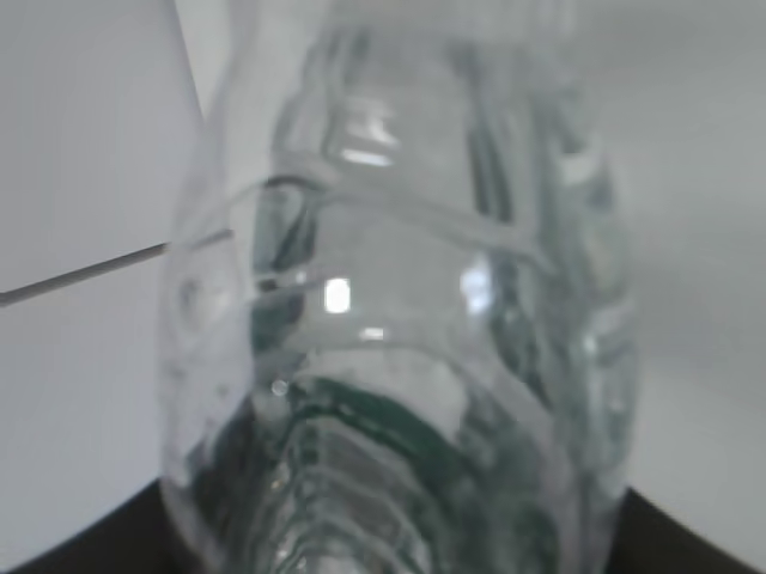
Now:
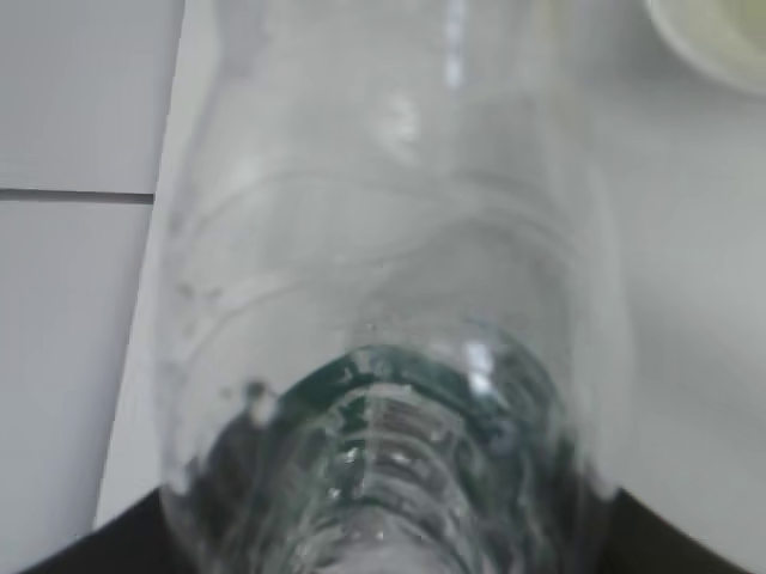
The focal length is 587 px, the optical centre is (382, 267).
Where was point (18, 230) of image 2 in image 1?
[133, 299]
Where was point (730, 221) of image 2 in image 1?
out of view
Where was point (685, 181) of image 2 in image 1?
out of view
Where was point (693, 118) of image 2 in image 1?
out of view
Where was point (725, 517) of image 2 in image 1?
out of view
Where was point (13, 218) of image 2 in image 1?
[124, 290]
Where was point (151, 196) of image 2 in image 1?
[232, 228]
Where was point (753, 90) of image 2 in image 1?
out of view
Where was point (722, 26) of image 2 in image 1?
out of view
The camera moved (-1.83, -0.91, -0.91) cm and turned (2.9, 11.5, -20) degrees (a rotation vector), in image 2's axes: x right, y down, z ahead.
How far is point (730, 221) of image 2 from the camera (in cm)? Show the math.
Same point in image 1: out of view, so can't triangulate
Depth ≈ 19.7 cm
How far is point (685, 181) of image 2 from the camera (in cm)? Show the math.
Same point in image 1: out of view, so can't triangulate
Depth ≈ 20.4 cm
